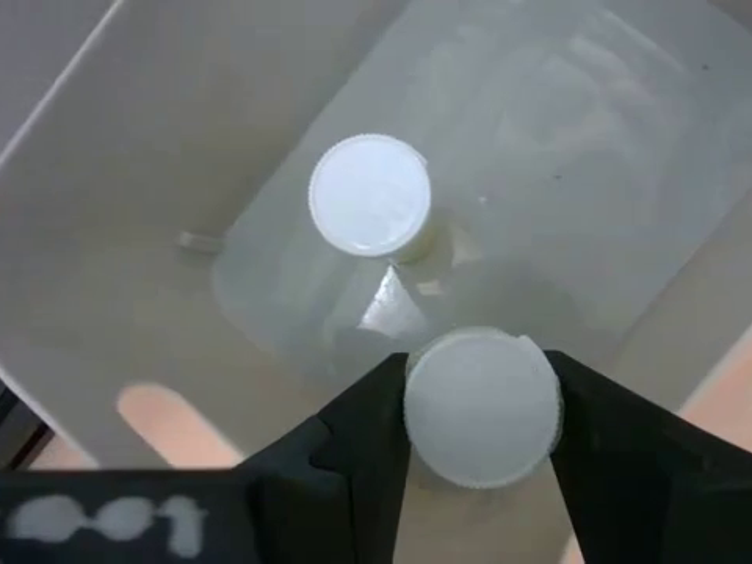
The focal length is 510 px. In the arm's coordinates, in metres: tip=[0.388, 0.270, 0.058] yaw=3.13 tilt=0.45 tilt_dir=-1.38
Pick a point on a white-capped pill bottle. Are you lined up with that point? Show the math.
White-capped pill bottle: pixel (481, 406)
Going straight down, the gripper lands at: (481, 375)
Error right in the image ≈ 0.000 m
Error up in the image ≈ -0.003 m
Image right, in the arm's axes = (cos(yaw), sin(yaw)) = (cos(3.13), sin(3.13)) = (-1.000, 0.012)
Image up, in the arm's axes = (-sin(yaw), cos(yaw)) = (-0.012, -1.000)
Move = error right · image right + error up · image up = 0.000 · (-1.000, 0.012) + (-0.003) · (-0.012, -1.000) = (0.000, 0.003) m
Goal = tip + move = (0.388, 0.270) + (0.000, 0.003) = (0.388, 0.273) m
Length of the move = √(0.000² + 0.003²) = 0.003 m
Lined up (within 0.02 m)? 0.003 < 0.02, so yes
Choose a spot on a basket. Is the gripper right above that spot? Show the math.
Basket: pixel (119, 206)
Going straight down, the gripper lands at: (481, 375)
Error right in the image ≈ -0.087 m
Error up in the image ≈ 0.040 m
Image right, in the arm's axes = (cos(yaw), sin(yaw)) = (cos(3.13), sin(3.13)) = (-1.000, 0.012)
Image up, in the arm's axes = (-sin(yaw), cos(yaw)) = (-0.012, -1.000)
Move = error right · image right + error up · image up = -0.087 · (-1.000, 0.012) + 0.040 · (-0.012, -1.000) = (0.087, -0.041) m
Goal = tip + move = (0.388, 0.270) + (0.087, -0.041) = (0.475, 0.229) m
Length of the move = √(0.087² + (-0.041)²) = 0.096 m
Lined up (within 0.02 m)? 0.096 ≥ 0.02, so no
